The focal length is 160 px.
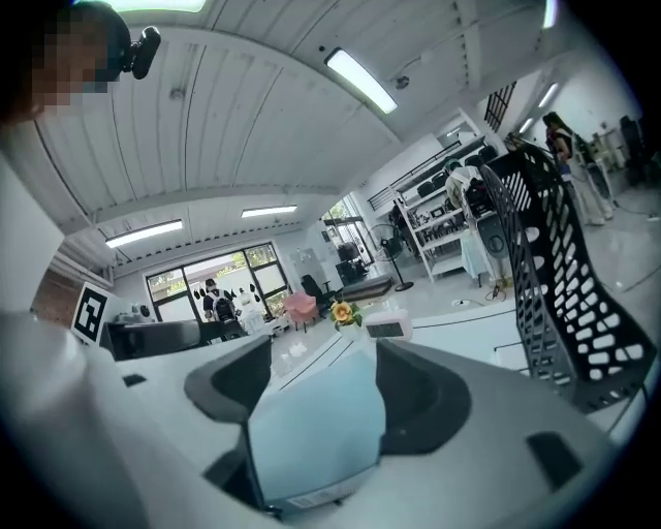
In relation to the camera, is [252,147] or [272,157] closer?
[252,147]

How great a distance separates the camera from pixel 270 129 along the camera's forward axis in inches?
59.79

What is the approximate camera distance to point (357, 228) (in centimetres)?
605.3

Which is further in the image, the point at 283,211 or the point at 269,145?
the point at 283,211

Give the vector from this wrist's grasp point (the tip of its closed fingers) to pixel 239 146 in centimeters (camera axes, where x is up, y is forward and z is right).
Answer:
(153.2, 143.9, -102.8)

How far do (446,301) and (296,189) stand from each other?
3.26m

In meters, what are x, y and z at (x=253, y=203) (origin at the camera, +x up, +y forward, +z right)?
(1.244, 2.912, -1.387)

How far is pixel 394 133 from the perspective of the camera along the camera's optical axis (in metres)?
2.24

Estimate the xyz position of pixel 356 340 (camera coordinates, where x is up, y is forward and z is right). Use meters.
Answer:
(-0.259, 0.493, 0.118)

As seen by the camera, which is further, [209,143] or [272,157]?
[272,157]

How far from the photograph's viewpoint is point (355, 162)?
9.844 feet

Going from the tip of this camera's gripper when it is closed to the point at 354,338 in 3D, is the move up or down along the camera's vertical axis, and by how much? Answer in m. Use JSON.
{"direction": "down", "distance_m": 0.198}

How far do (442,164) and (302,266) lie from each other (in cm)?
397.3

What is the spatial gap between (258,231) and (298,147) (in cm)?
277.6

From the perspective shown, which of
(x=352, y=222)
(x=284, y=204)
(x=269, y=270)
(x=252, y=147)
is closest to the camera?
(x=252, y=147)

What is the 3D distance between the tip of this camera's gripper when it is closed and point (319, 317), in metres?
3.91

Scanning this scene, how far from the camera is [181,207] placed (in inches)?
68.46

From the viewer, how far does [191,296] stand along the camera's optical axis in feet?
9.95

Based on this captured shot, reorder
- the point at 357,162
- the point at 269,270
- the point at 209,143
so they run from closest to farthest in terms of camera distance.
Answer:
the point at 209,143 < the point at 357,162 < the point at 269,270

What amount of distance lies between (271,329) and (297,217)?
10.696ft

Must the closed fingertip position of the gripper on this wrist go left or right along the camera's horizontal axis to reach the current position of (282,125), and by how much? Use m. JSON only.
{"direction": "left", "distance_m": 0.482}

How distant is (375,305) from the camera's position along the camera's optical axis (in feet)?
9.53

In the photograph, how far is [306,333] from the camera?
124.96 inches

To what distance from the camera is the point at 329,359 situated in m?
0.46

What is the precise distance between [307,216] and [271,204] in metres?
1.77

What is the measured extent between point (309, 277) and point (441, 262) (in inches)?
126.99

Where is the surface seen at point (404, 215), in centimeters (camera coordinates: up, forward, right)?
(86.9, 252.5, 146.6)
